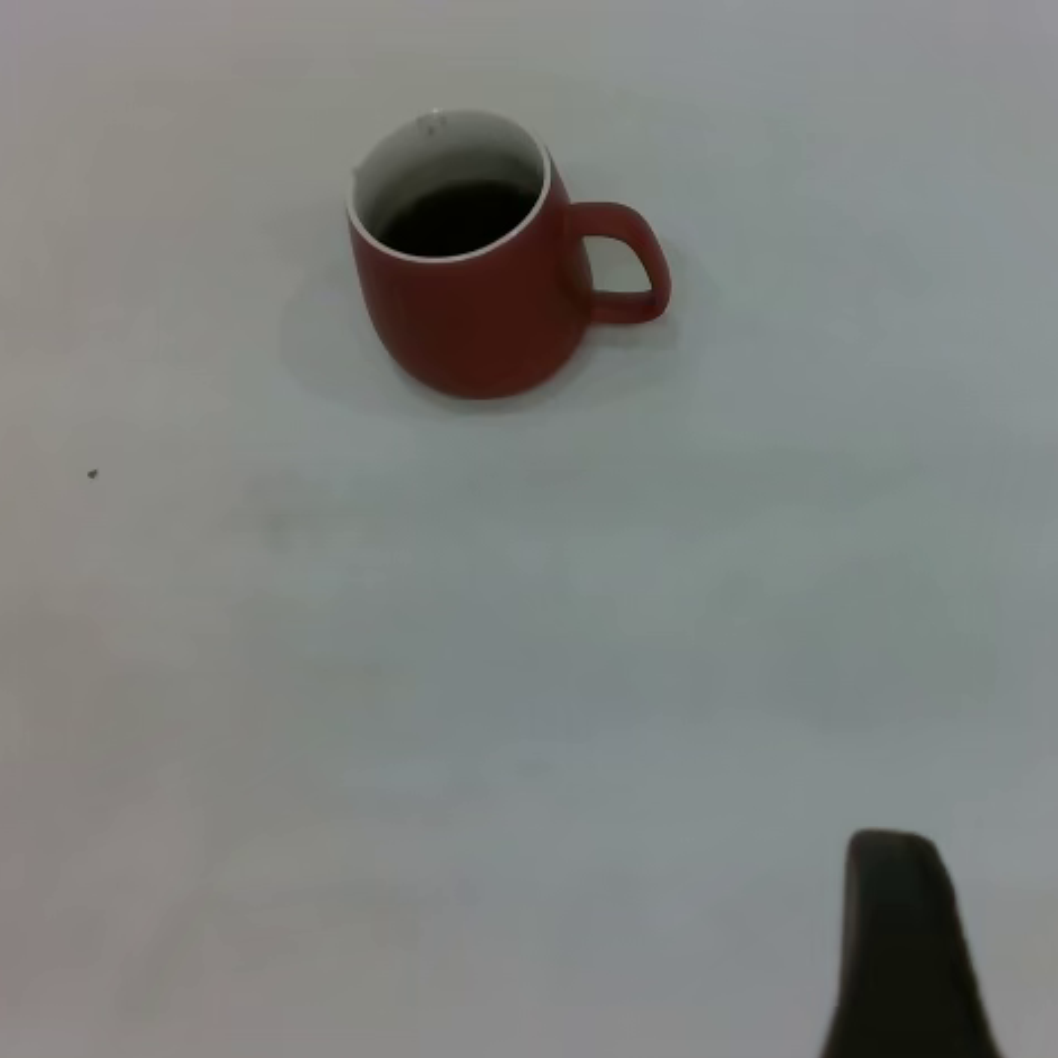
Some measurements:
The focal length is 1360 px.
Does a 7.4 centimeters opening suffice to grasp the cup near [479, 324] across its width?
No
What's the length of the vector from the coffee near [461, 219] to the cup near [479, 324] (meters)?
~0.073 meters
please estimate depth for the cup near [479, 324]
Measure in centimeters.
~53.6 centimeters
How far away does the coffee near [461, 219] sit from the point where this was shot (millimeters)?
~584 millimeters
